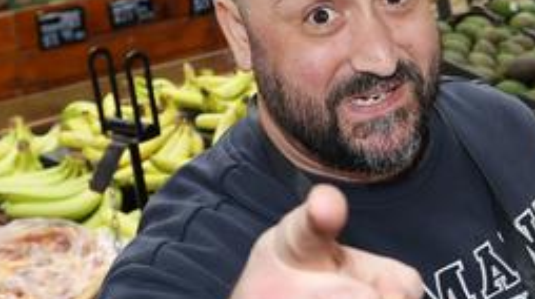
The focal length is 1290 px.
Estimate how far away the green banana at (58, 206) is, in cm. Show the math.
Edge pixels: (2, 210), (104, 194)
Physical span ~ 28.5 cm
Span in pixels = sqrt((104 - 2)**2 + (210 - 194)**2) = 103 px
Depth = focal length * physical span / span in pixels = 1290 * 28.5 / 103 = 356.9 cm
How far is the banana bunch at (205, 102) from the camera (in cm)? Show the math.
Edge pixels: (182, 64), (242, 116)
Physical span ~ 26.6 cm
Span in pixels = sqrt((242 - 182)**2 + (116 - 64)**2) = 79 px
Depth = focal length * physical span / span in pixels = 1290 * 26.6 / 79 = 434.4 cm
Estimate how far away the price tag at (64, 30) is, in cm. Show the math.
Edge pixels: (37, 31), (85, 23)
Physical span ~ 23.7 cm
Span in pixels = sqrt((85 - 37)**2 + (31 - 23)**2) = 49 px
Depth = focal length * physical span / span in pixels = 1290 * 23.7 / 49 = 623.9 cm
